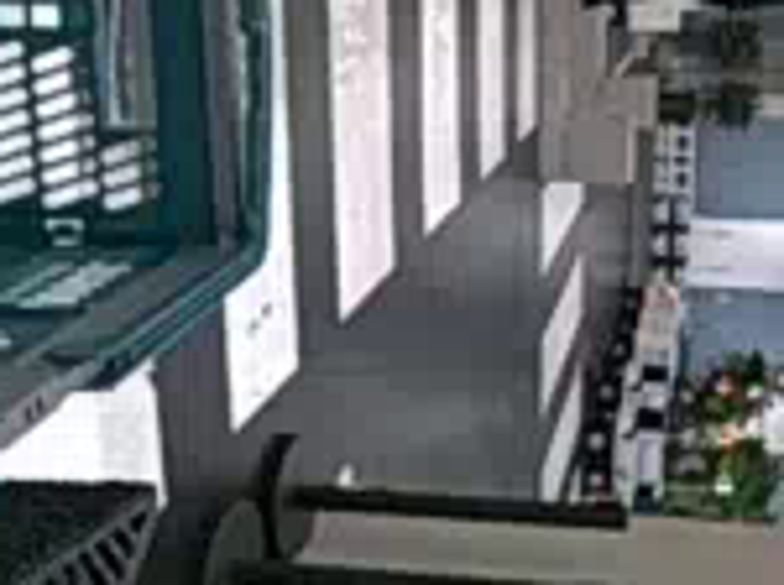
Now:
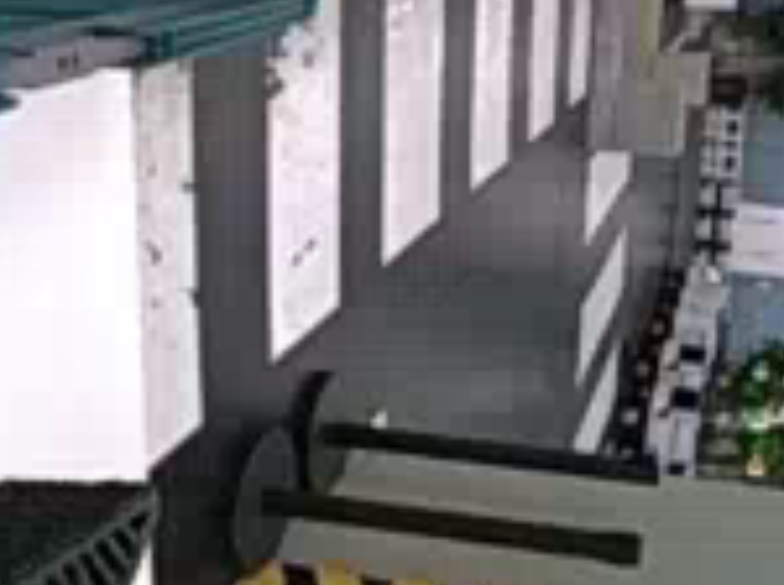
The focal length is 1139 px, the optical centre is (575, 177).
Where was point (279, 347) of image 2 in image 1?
[240, 414]
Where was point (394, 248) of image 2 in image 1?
[350, 305]
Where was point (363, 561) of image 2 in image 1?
out of view
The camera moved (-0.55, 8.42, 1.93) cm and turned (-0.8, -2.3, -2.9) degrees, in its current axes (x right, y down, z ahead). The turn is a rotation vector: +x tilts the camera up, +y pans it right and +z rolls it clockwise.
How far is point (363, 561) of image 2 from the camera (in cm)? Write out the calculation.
Same point in image 1: out of view, so can't triangulate
Depth: about 262.2 cm
